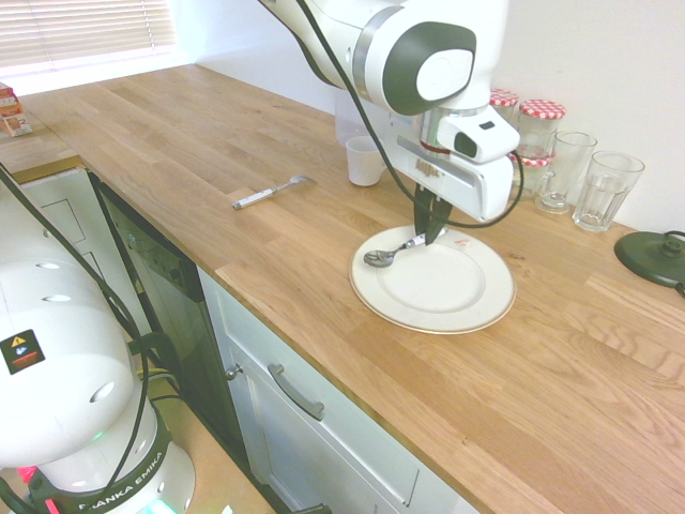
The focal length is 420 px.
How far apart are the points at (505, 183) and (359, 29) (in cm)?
23.0
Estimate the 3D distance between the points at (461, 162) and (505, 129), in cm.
5.8
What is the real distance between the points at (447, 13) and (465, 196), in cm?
20.5
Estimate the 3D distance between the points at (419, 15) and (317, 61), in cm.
13.0
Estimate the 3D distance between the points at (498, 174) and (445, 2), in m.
0.181
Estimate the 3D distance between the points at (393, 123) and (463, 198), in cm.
14.6
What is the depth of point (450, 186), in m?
0.529
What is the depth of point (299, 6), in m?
0.404
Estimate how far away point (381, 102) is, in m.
0.410
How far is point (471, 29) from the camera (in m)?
0.389
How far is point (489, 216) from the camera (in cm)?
49.7
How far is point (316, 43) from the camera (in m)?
0.438
